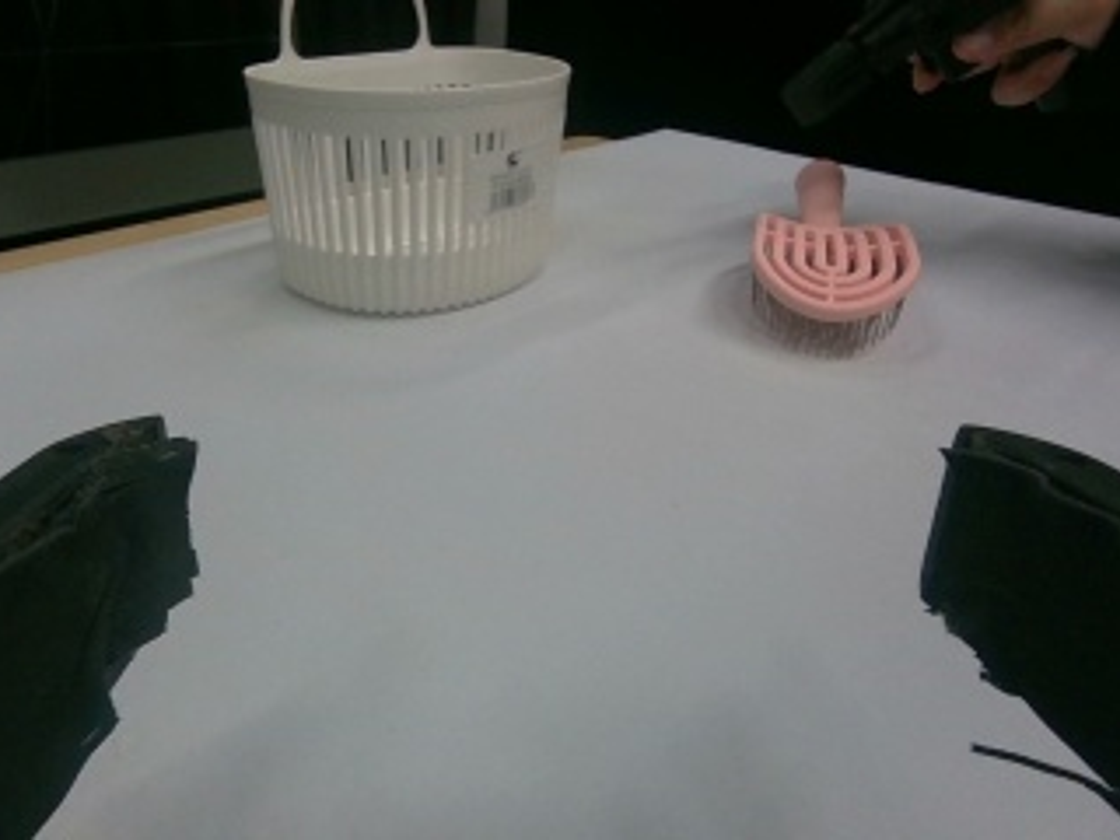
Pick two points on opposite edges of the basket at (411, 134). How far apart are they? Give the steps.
Actual size ≈ 13.9 cm
Opposite edges: (260, 157), (558, 157)
Size in pixels = 558 − 260 = 298 px
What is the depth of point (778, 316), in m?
0.36
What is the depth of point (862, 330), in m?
0.36
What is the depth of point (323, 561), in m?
0.22
